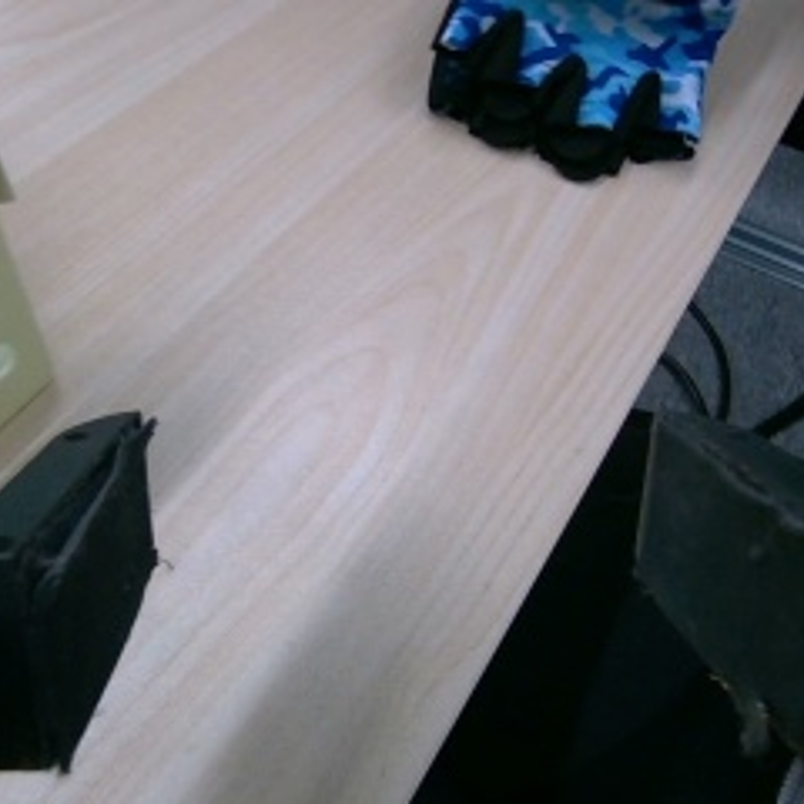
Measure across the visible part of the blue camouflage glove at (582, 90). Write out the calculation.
Physical span ≈ 8.7 cm
Edge pixels: (430, 90), (701, 90)
Apparent span = 701 - 430 = 271 px
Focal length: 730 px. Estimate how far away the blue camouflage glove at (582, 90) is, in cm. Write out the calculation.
Depth = focal length · physical span / apparent span = 730 · 8.7 / 271 = 23.4 cm
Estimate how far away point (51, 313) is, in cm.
19.7
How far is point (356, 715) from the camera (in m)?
0.144
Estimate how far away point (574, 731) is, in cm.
25.1
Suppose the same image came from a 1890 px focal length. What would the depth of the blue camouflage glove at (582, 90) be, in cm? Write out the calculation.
Depth = focal length · physical span / apparent span = 1890 · 8.7 / 271 = 60.7 cm
